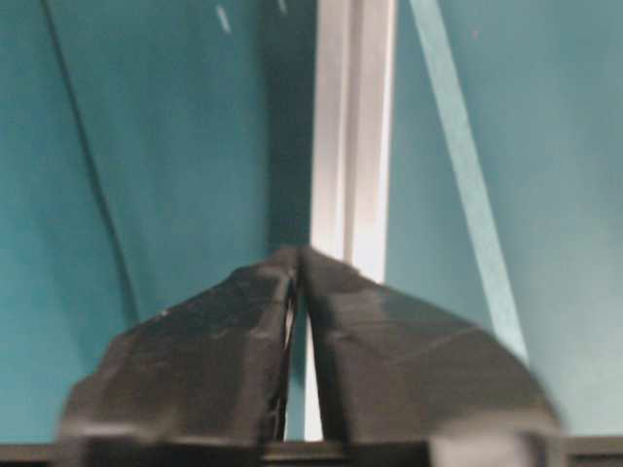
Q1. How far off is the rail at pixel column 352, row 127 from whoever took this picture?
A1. About 25.1 centimeters.

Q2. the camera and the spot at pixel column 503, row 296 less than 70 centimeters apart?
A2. Yep.

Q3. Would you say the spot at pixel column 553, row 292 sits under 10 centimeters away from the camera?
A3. Nope.

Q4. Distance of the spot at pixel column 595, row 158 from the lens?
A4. About 29.2 centimeters.

